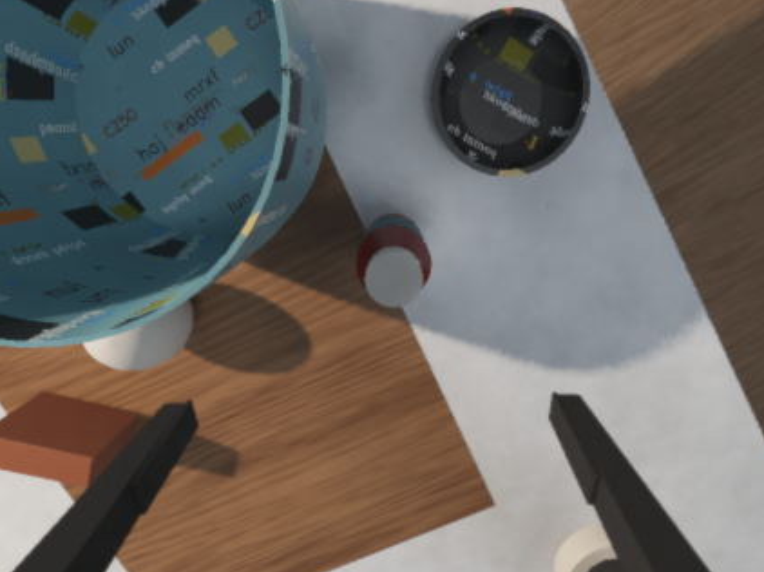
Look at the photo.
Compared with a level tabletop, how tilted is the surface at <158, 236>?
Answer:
78°
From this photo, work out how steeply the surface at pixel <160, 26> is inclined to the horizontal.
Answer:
0°
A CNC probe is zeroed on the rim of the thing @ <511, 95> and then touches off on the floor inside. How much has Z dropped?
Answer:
26 mm
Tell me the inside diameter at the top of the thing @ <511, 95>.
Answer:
95 mm
